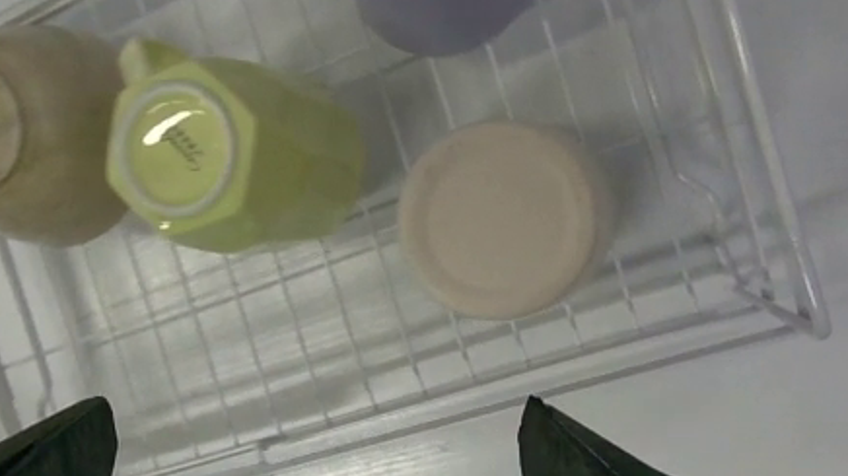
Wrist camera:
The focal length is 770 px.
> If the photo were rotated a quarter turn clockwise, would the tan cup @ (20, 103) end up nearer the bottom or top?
top
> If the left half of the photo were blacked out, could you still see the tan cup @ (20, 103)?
no
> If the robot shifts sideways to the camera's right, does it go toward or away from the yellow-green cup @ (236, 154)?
away from
